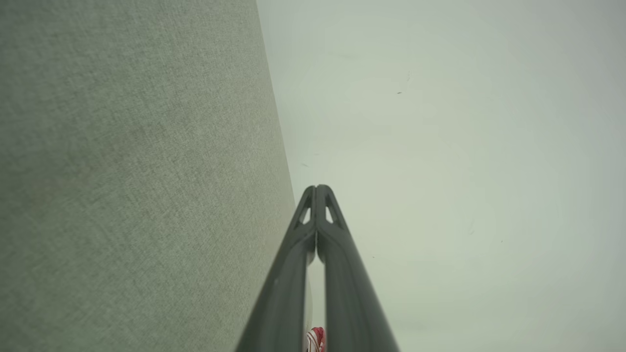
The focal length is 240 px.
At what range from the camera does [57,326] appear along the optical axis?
10.9cm

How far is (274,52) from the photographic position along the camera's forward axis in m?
0.504

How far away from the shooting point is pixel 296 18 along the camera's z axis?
47.7 cm

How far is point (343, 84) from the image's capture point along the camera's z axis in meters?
0.495

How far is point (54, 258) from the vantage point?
4.26 inches

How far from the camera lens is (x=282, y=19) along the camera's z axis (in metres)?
0.481

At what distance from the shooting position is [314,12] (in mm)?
471

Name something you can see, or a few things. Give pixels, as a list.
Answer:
- garment (317,339)
